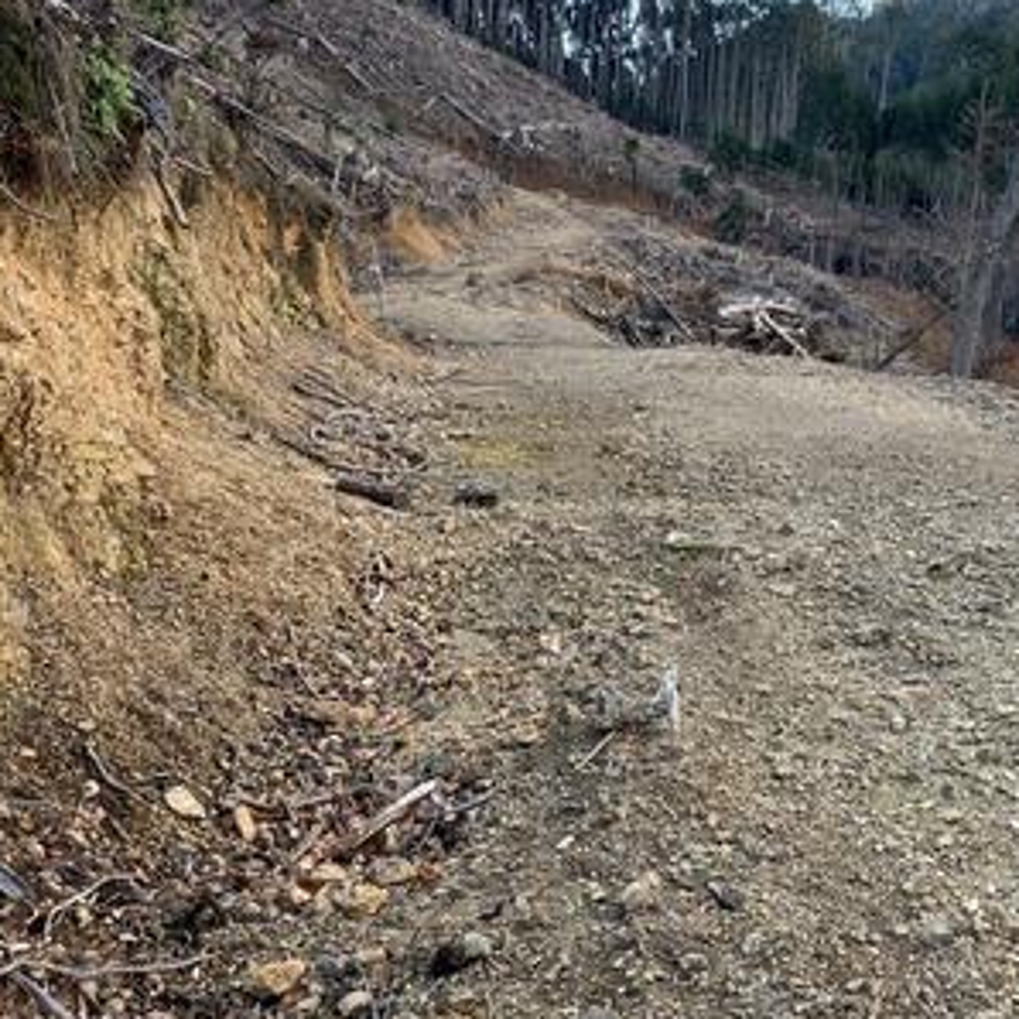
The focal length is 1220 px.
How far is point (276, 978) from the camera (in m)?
2.820
